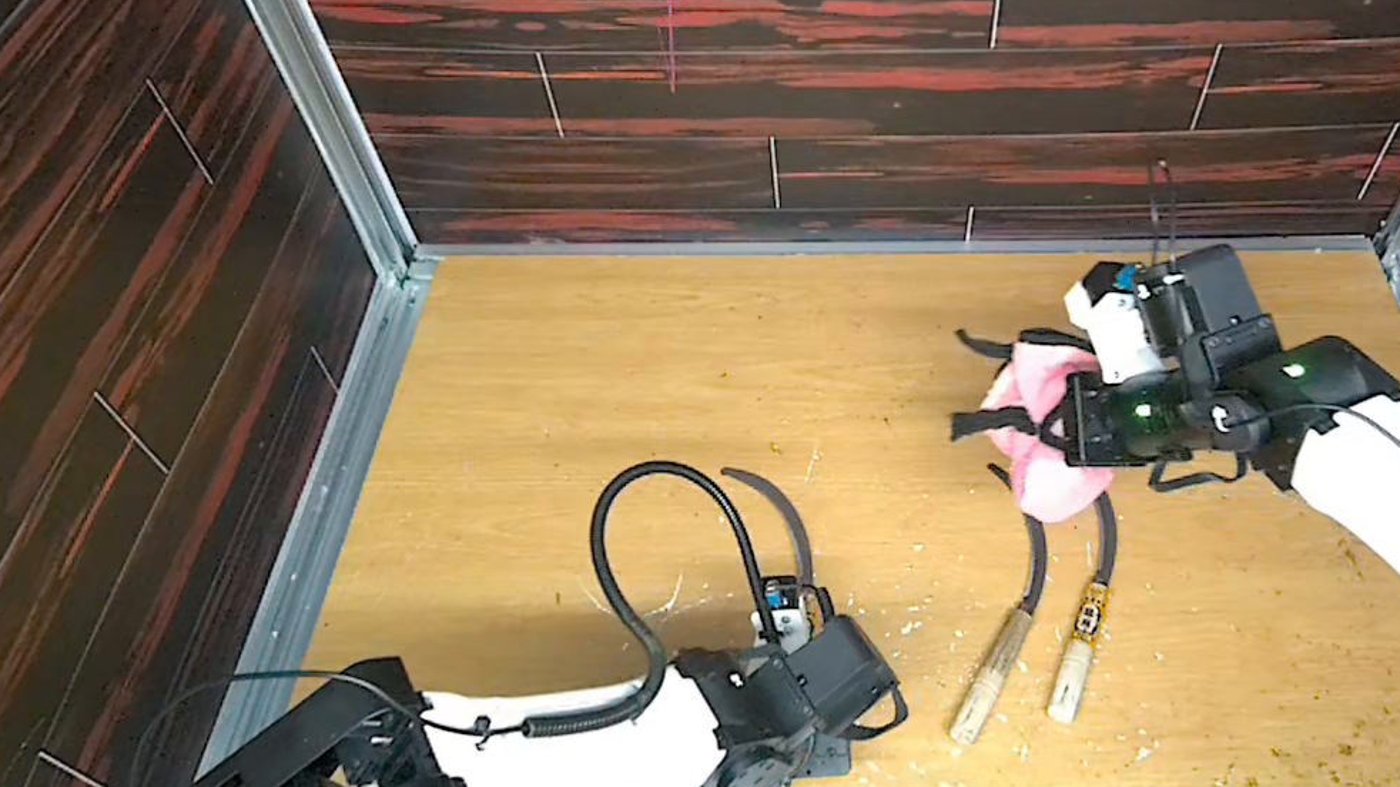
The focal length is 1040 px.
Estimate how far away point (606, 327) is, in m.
1.166
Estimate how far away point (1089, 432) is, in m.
0.721
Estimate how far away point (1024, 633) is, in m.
0.920
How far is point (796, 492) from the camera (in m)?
1.025
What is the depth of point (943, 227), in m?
1.235
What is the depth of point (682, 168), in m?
1.160
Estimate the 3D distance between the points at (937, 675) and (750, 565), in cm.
21.5
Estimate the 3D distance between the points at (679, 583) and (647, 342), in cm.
30.1
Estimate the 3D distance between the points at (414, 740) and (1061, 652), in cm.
58.8
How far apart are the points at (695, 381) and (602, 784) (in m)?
0.611
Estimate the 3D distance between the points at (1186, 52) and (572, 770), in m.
0.858
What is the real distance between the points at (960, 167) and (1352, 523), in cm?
69.5
